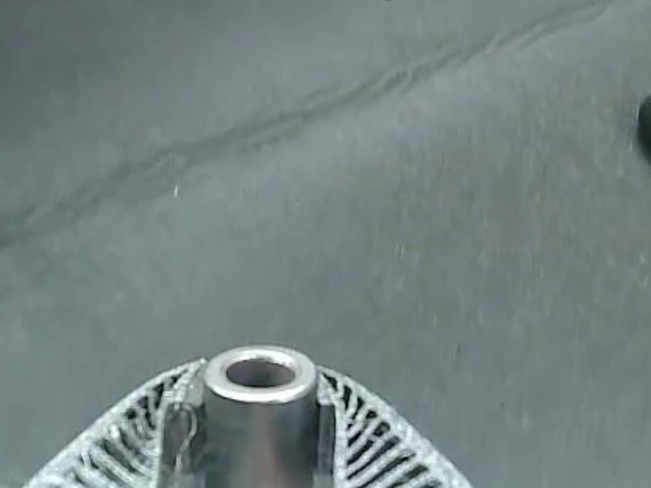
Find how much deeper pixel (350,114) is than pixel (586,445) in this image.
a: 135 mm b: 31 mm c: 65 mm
c
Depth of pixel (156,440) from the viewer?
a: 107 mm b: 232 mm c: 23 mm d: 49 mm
a
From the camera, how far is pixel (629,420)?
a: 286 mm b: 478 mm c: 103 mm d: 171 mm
a
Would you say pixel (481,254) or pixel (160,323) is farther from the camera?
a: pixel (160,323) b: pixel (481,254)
b
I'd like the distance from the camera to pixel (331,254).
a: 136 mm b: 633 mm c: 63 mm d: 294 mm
d
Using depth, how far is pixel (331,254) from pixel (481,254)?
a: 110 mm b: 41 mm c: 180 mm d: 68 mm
d
